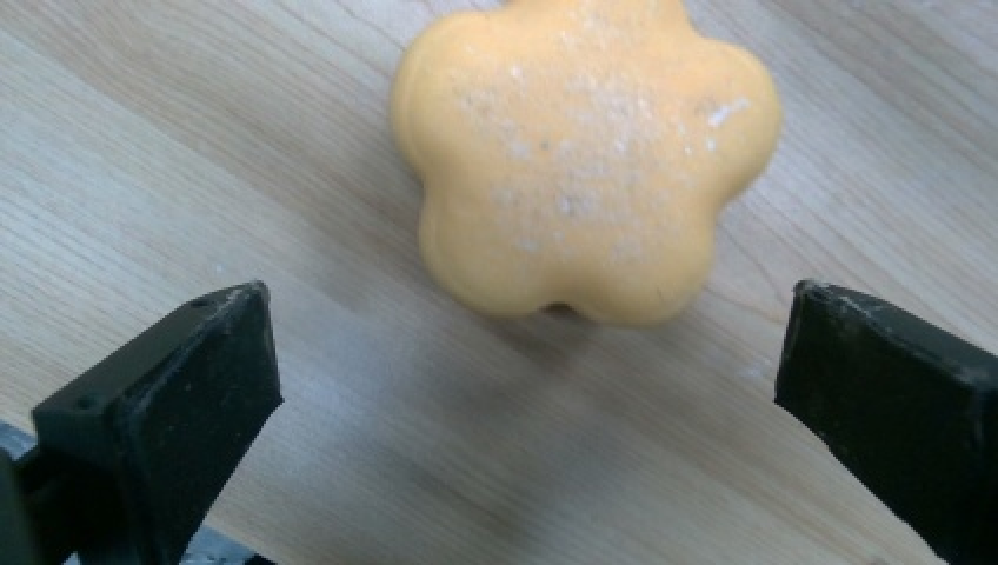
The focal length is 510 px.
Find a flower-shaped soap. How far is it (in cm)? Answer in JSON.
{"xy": [587, 121], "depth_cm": 8.1}
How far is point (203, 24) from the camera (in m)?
0.105
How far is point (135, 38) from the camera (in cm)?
10.5
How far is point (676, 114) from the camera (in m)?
0.082
